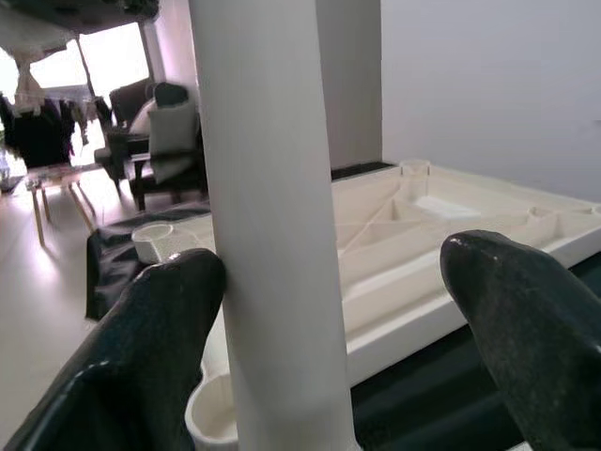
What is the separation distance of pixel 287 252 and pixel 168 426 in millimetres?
45

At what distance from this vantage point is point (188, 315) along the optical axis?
0.246 feet

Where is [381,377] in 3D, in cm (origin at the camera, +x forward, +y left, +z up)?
(23.2, -5.1, -9.6)

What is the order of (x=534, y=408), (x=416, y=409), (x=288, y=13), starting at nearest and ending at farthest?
(x=534, y=408)
(x=288, y=13)
(x=416, y=409)

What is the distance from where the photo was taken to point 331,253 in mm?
101

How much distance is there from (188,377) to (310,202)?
4.8cm

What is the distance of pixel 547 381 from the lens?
0.062 m

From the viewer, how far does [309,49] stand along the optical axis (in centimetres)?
9.4

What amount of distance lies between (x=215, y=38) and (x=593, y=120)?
0.563 m

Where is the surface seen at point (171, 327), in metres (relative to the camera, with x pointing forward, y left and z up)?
(0.068, 0.023, -0.019)

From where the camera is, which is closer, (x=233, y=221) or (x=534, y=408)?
(x=534, y=408)

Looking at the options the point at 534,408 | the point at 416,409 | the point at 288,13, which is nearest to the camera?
the point at 534,408

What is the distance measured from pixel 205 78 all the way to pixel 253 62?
0.53 inches

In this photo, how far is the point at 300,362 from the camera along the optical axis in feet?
0.308

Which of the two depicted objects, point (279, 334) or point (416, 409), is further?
point (416, 409)

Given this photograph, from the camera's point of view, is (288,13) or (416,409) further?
(416,409)

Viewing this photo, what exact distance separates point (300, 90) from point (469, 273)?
0.059 m

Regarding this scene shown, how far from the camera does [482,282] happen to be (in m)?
0.081

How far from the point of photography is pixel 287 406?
0.095 metres

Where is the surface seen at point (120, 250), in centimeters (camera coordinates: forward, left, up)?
(42.2, 19.8, -3.2)

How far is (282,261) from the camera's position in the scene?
0.308 feet

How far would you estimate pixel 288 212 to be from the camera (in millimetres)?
93
